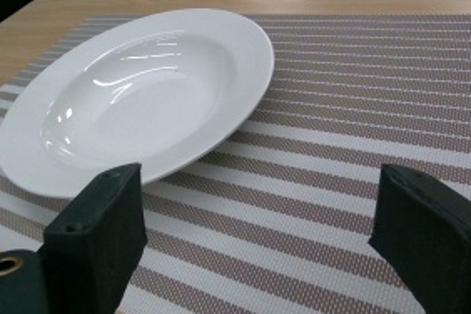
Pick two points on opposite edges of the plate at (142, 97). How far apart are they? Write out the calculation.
True size ≈ 20.3 cm
Edge pixels: (2, 170), (268, 37)
Apparent size = √((268 - 2)² + (170 - 37)²) = 297 px
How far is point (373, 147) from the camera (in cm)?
22.2
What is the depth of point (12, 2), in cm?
109.5
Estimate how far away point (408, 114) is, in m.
0.233
